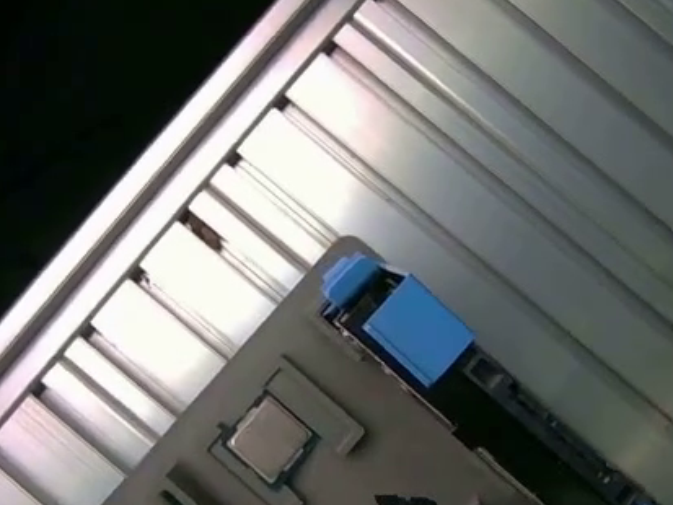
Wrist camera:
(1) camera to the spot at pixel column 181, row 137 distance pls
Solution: 349 mm
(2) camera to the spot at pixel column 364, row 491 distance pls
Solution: 326 mm
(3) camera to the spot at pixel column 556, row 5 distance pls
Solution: 355 mm
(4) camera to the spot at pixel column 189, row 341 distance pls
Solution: 342 mm
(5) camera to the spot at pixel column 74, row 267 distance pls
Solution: 344 mm
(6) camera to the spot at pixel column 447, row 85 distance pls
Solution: 352 mm
